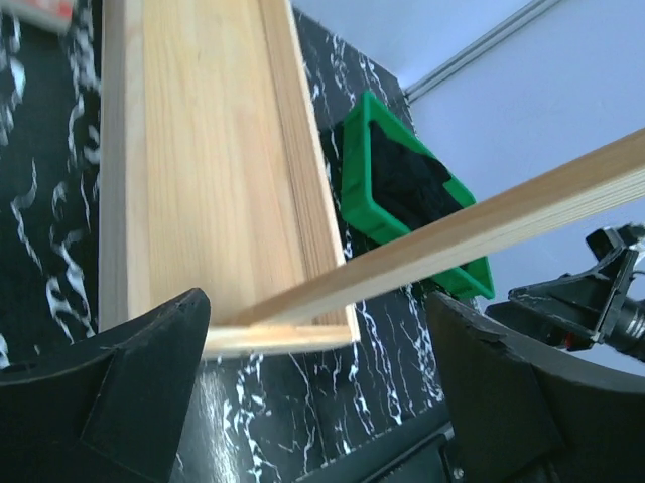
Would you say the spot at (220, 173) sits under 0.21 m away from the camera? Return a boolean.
False

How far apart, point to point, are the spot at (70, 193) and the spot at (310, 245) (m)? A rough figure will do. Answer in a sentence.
The real-world distance between the spot at (70, 193) and the spot at (310, 245) is approximately 0.24 m.

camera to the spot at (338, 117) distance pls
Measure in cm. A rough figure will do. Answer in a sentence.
Relative to the camera, the spot at (338, 117) sits at a depth of 67 cm.

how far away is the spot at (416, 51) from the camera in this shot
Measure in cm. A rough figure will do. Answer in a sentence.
Relative to the camera, the spot at (416, 51) sits at a depth of 90 cm.

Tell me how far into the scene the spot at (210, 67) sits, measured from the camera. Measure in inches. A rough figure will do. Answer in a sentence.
From where the picture was taken, the spot at (210, 67) is about 18 in away.

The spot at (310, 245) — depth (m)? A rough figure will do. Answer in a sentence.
The spot at (310, 245) is at a depth of 0.46 m.

